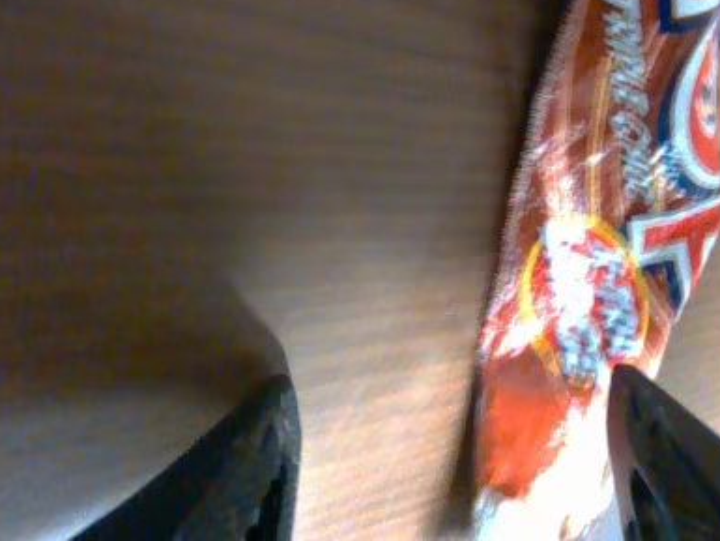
What distance is the red wrapper from the camera at?
a) 110 millimeters
b) 71 millimeters
c) 46 millimeters
Answer: a)
wrist view, how much up or down to line the jaws with the red wrapper?
a) 28 millimeters down
b) 28 millimeters up
Answer: b)
Lateral offset direction of the red wrapper relative to the TCP: left or right?
a) right
b) left
Answer: a)
